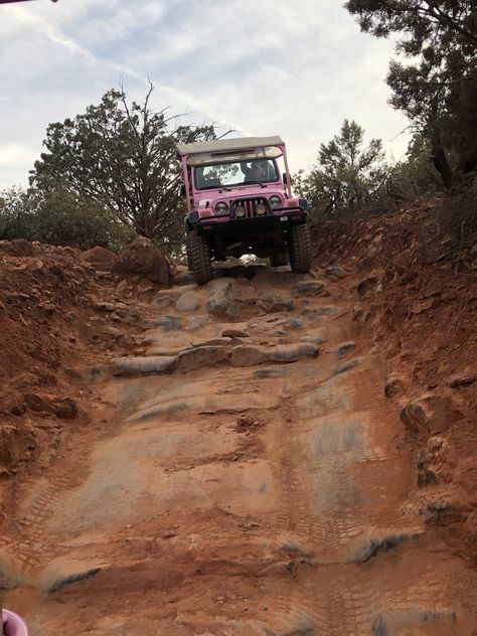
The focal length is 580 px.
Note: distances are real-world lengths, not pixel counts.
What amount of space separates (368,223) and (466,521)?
7.79 metres

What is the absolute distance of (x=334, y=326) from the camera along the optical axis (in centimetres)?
686

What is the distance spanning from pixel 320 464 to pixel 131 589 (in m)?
1.54

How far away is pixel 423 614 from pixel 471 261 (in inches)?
136

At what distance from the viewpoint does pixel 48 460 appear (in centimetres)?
423

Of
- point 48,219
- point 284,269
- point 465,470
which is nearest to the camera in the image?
point 465,470

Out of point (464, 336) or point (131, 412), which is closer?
point (464, 336)

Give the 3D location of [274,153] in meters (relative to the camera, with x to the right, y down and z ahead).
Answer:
(0.59, -2.70, 9.55)

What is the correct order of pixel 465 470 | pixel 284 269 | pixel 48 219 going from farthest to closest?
pixel 48 219 → pixel 284 269 → pixel 465 470

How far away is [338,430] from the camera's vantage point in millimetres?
4293

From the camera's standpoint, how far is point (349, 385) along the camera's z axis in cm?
500

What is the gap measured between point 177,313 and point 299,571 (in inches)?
215

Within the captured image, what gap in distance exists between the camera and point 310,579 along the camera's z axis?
2836 millimetres

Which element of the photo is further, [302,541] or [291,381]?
[291,381]

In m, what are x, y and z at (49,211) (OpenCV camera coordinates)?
(-4.16, -2.34, 12.85)

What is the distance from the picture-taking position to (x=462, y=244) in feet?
17.7

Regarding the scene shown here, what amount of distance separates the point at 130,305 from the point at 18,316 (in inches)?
90.7

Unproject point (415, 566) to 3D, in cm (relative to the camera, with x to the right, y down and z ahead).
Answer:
(84, 118, 277)

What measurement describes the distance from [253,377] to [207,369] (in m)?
0.60

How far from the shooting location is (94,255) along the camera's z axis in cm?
1045

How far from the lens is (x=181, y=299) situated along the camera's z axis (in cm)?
843

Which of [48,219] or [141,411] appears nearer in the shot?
[141,411]

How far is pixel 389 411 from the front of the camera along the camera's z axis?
14.0 feet
